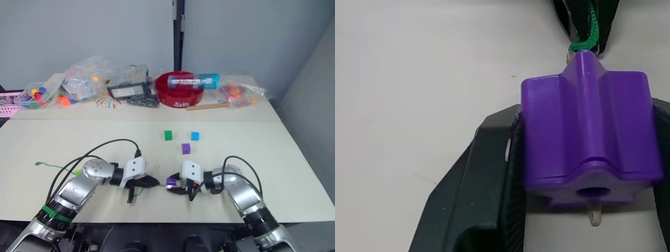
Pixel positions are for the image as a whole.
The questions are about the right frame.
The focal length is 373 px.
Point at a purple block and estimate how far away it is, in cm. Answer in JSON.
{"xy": [591, 128], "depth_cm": 7.5}
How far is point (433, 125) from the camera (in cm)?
10.3
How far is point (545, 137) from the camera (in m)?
0.082
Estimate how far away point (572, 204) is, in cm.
8.9
